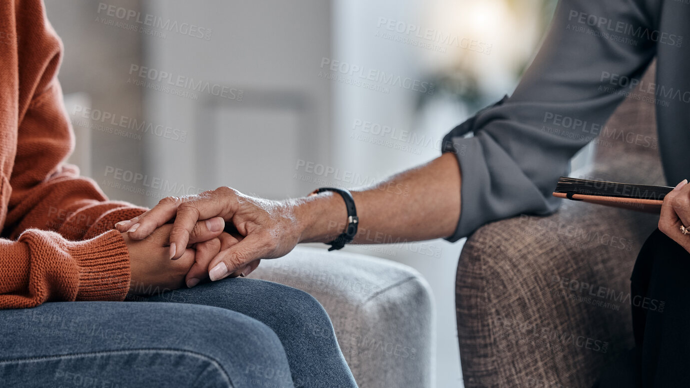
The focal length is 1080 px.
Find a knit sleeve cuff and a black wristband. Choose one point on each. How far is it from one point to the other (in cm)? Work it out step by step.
Knit sleeve cuff: pixel (102, 267), depth ≈ 93.6 cm
Black wristband: pixel (350, 218), depth ≈ 116.5 cm
Gap across the image ≈ 21.8 cm
Depth gap = 116.5 − 93.6 = 22.9 cm
Total distance = √(gap across the image² + depth gap²) = √(21.8² + 22.9²) = 31.6 cm
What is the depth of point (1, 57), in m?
1.045
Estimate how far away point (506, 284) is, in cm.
108.2
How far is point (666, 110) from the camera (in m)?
1.239
